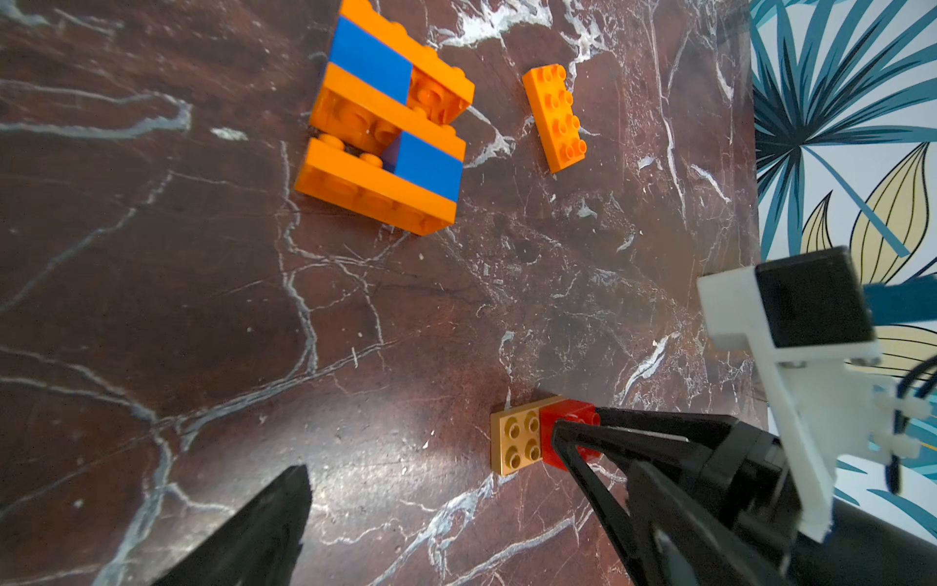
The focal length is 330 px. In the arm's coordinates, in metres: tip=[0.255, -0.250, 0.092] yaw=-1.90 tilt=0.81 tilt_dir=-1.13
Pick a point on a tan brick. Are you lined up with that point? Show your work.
Tan brick: pixel (517, 442)
Going straight down, the gripper lands at: (368, 413)
Gap right in the picture ≈ 0.087 m
Gap up in the picture ≈ -0.027 m
Picture right, in the arm's axes = (cos(yaw), sin(yaw)) = (cos(-1.90), sin(-1.90)) = (-0.323, -0.946)
Picture up, in the arm's axes = (-sin(yaw), cos(yaw)) = (0.946, -0.323)
Move = gap right × picture right + gap up × picture up = 0.087 × (-0.323, -0.946) + (-0.027) × (0.946, -0.323) = (-0.054, -0.074) m
Target = tip + move = (0.255, -0.250) + (-0.054, -0.074) = (0.201, -0.324) m
Length of the move = √((-0.054)² + (-0.074)²) = 0.092 m
Lined up (within 0.02 m)? 0.092 ≥ 0.02, so no
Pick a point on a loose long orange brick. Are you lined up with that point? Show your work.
Loose long orange brick: pixel (555, 116)
Going straight down, the gripper lands at: (368, 413)
Gap right in the picture ≈ 0.124 m
Gap up in the picture ≈ 0.173 m
Picture right, in the arm's axes = (cos(yaw), sin(yaw)) = (cos(-1.90), sin(-1.90)) = (-0.323, -0.946)
Picture up, in the arm's axes = (-sin(yaw), cos(yaw)) = (0.946, -0.323)
Move = gap right × picture right + gap up × picture up = 0.124 × (-0.323, -0.946) + 0.173 × (0.946, -0.323) = (0.124, -0.173) m
Target = tip + move = (0.255, -0.250) + (0.124, -0.173) = (0.379, -0.423) m
Length of the move = √(0.124² + (-0.173)²) = 0.213 m
Lined up (within 0.02 m)? 0.213 ≥ 0.02, so no
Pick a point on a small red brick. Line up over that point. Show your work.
Small red brick: pixel (570, 413)
Going straight down, the gripper lands at: (368, 413)
Gap right in the picture ≈ 0.116 m
Gap up in the picture ≈ -0.012 m
Picture right, in the arm's axes = (cos(yaw), sin(yaw)) = (cos(-1.90), sin(-1.90)) = (-0.323, -0.946)
Picture up, in the arm's axes = (-sin(yaw), cos(yaw)) = (0.946, -0.323)
Move = gap right × picture right + gap up × picture up = 0.116 × (-0.323, -0.946) + (-0.012) × (0.946, -0.323) = (-0.049, -0.106) m
Target = tip + move = (0.255, -0.250) + (-0.049, -0.106) = (0.206, -0.356) m
Length of the move = √((-0.049)² + (-0.106)²) = 0.117 m
Lined up before moving (within 0.02 m)? 0.117 ≥ 0.02, so no
